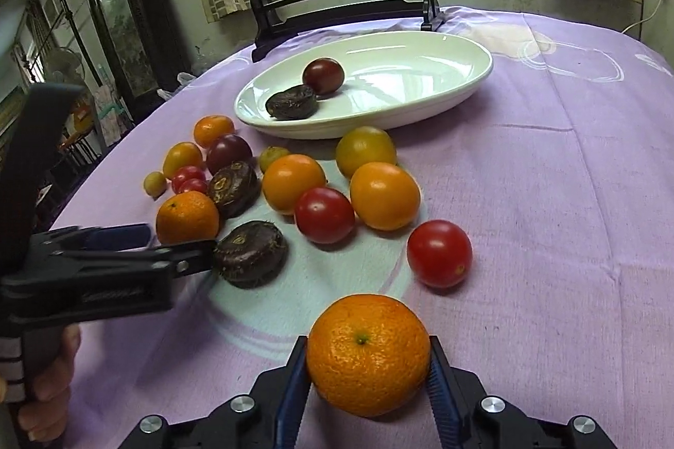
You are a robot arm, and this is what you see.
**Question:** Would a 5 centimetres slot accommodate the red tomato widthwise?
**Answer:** Yes

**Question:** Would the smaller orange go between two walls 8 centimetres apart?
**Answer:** Yes

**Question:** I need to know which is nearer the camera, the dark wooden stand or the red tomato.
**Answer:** red tomato

